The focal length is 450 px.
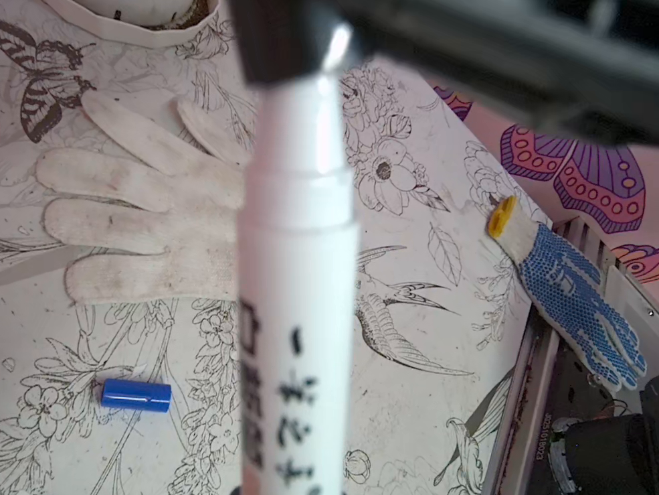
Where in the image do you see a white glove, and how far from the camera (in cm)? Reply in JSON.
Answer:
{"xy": [142, 236], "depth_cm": 26.3}

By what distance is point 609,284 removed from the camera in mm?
558

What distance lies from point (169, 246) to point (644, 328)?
54.6 centimetres

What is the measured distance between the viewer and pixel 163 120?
1.034 ft

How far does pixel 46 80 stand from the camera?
27.7cm

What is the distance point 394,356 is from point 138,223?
203 mm

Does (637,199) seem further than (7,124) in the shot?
Yes

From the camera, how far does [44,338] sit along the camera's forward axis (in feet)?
0.72

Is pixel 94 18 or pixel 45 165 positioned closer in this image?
pixel 45 165

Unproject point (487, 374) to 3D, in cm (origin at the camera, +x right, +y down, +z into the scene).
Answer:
(13.1, 10.1, 39.4)

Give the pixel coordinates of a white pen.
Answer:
(299,296)

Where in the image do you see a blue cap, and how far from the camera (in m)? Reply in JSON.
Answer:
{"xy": [135, 396], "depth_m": 0.222}

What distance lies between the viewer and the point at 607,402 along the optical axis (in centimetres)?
43.7

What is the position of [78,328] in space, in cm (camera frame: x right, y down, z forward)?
(-13.5, 4.1, 23.0)

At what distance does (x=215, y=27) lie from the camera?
0.38m

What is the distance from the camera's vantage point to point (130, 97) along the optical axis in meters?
0.31

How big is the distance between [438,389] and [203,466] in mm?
192

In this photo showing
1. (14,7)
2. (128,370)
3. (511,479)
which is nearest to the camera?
(128,370)

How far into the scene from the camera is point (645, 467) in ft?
1.06

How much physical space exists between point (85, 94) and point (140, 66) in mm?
59
